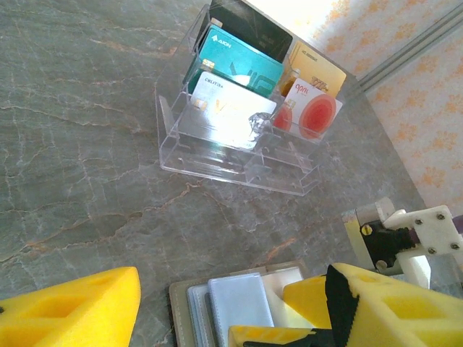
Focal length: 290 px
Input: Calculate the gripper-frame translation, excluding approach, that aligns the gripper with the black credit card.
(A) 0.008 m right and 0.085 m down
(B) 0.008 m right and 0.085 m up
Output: B
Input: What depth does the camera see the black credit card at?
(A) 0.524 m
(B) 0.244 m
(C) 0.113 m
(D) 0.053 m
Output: B
